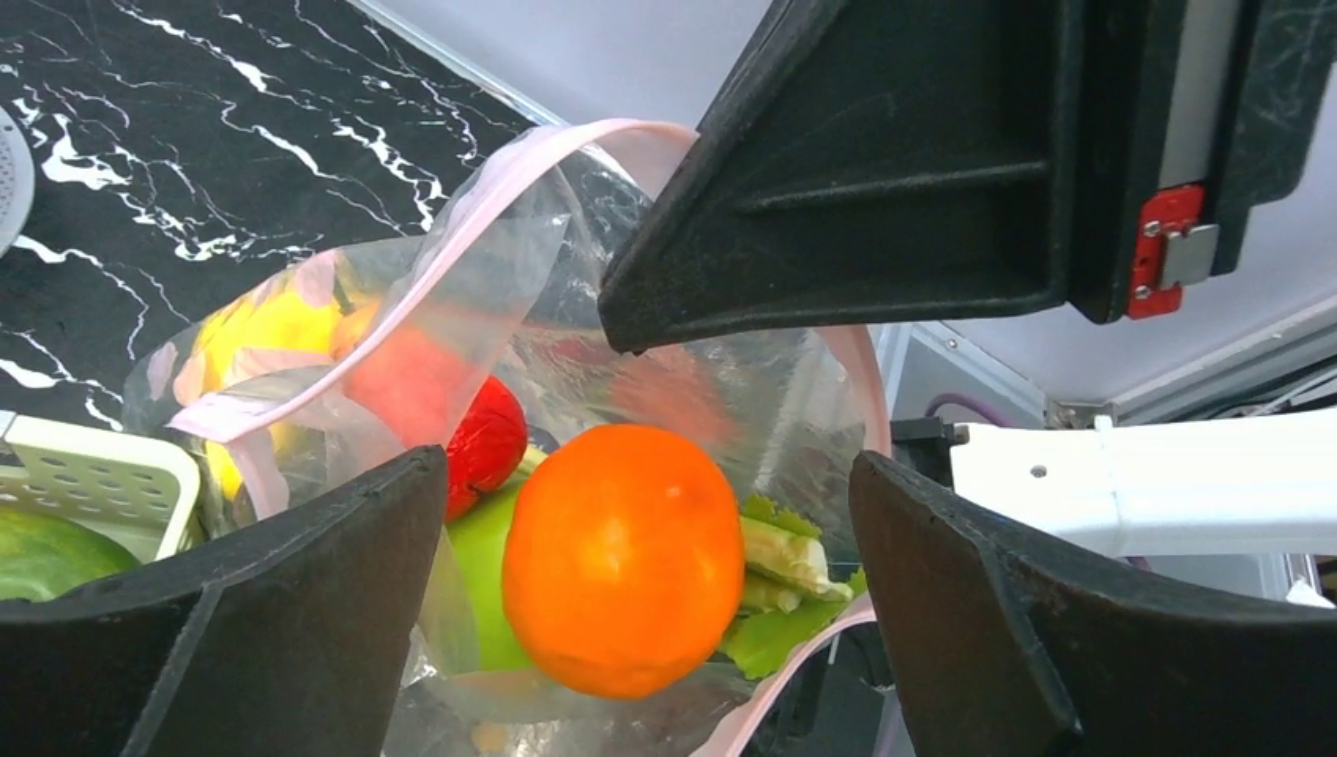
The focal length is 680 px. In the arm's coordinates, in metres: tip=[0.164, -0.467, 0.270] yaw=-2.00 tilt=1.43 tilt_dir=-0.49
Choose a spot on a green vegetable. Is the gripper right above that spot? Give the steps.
Green vegetable: at (57, 555)
Where the gripper would land: (463, 653)
Error right in the image ≈ -0.165 m
Error up in the image ≈ 0.016 m
Image right, in the arm's axes = (cos(yaw), sin(yaw)) = (cos(-2.00), sin(-2.00)) = (-0.416, -0.909)
Image up, in the arm's axes = (-sin(yaw), cos(yaw)) = (0.909, -0.416)
Move = error right * image right + error up * image up = -0.165 * (-0.416, -0.909) + 0.016 * (0.909, -0.416) = (0.083, 0.143) m
Goal = tip + move = (0.164, -0.467) + (0.083, 0.143) = (0.247, -0.324) m
Distance to move = sqrt(0.083^2 + 0.143^2) = 0.165 m
Lined up (within 0.02 m)? 0.165 >= 0.02, so no
